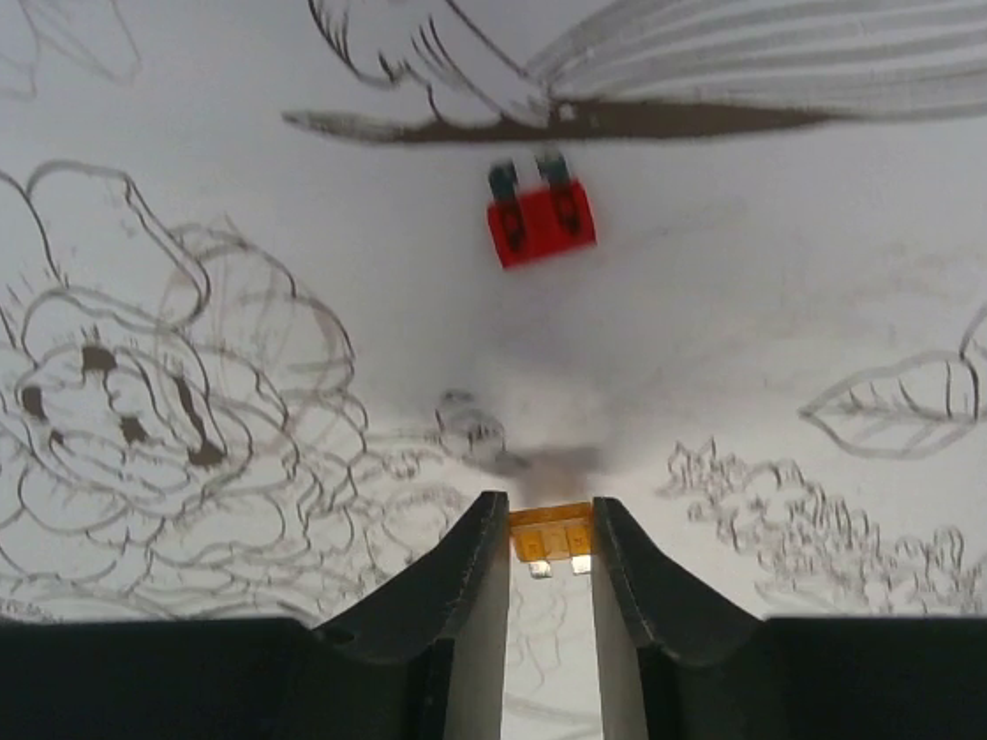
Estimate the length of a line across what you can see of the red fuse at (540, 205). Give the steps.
Physical size: about 1.8 cm
Edges: (489, 220), (584, 194)
Size in the image = sqrt((584 - 489)^2 + (220 - 194)^2) = 98 px
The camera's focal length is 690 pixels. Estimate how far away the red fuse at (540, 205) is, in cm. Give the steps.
Distance from the camera = focal length * physical size / size in the image = 690 * 1.8 / 98 = 12.7 cm
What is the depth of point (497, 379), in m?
0.147
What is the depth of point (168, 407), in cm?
14.8
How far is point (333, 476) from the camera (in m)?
0.158
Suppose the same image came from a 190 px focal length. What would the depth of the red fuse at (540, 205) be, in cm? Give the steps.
Distance from the camera = focal length * physical size / size in the image = 190 * 1.8 / 98 = 3.5 cm
